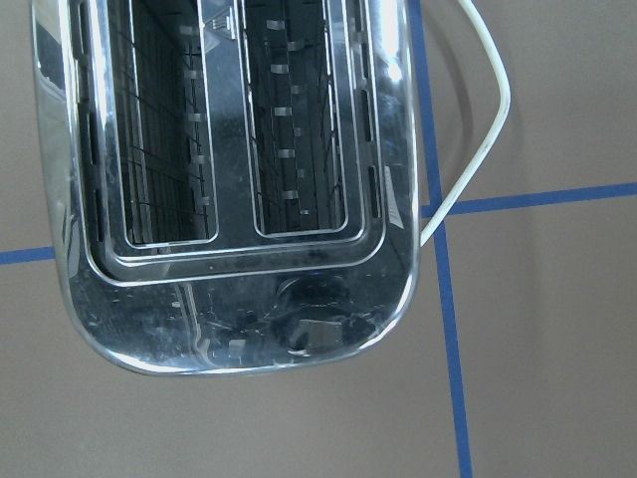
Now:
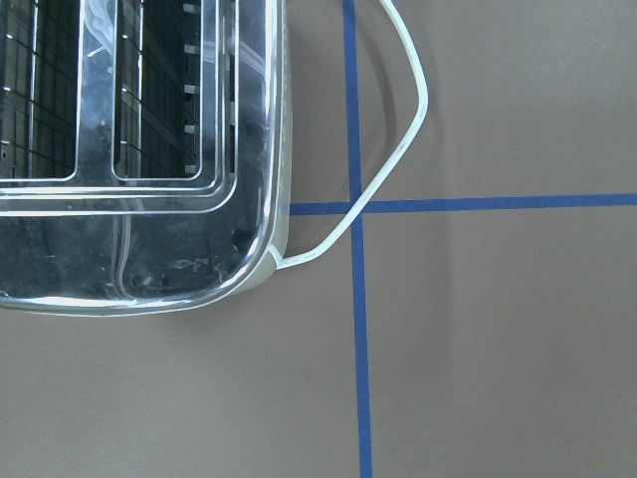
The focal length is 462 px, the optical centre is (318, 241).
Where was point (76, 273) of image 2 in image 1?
[230, 338]
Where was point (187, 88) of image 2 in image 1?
[278, 110]
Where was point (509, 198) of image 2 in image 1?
[594, 188]
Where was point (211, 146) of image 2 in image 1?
[356, 194]
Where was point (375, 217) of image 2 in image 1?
[457, 218]
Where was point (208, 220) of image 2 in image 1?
[360, 273]
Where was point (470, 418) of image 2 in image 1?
[565, 413]
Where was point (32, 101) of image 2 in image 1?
[143, 150]
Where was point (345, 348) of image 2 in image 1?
[437, 353]
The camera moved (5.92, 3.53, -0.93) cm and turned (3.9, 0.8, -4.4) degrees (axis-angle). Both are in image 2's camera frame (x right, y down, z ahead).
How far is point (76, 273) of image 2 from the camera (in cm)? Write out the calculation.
Same point in image 1: (230, 338)
Lens distortion: small
Without the rotation = (230, 338) rotated by (-3.9, -0.8, 4.4) degrees = (213, 364)
Shift in x = 213 − 76 = 137 px
Pixels from centre = 213 − 318 = -105 px
Depth = (focal length × move right − pixels from centre × move ahead) ÷ shift = (462 × 5.92 − (-105) × (-0.93)) ÷ 137 = (2735.04 − 97.65) ÷ 137 = 2637.39 ÷ 137 = 19.3 cm
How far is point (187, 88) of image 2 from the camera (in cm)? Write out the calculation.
Same point in image 1: (278, 110)
Lens distortion: small
Without the rotation = (278, 110) rotated by (-3.9, -0.8, 4.4) degrees = (281, 140)
Shift in x = 281 − 187 = 94 px
Pixels from centre = 281 − 318 = -37 px
Depth = (focal length × move right − pixels from centre × move ahead) ÷ shift = (462 × 5.92 − (-37) × (-0.93)) ÷ 94 = (2735.04 − 34.41) ÷ 94 = 2700.63 ÷ 94 = 28.7 cm
